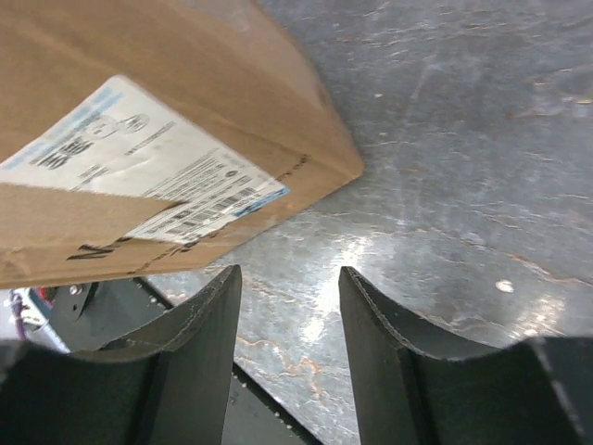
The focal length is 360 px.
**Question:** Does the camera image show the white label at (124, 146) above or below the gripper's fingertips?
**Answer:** Above.

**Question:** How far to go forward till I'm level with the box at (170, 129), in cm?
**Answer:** 1.8 cm.

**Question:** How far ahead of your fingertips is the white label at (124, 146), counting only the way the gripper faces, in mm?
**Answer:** 11 mm.

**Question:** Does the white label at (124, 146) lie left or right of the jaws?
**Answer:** Left.

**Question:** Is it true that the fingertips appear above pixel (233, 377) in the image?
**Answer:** Yes.

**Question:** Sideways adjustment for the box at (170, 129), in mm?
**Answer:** Left by 38 mm.

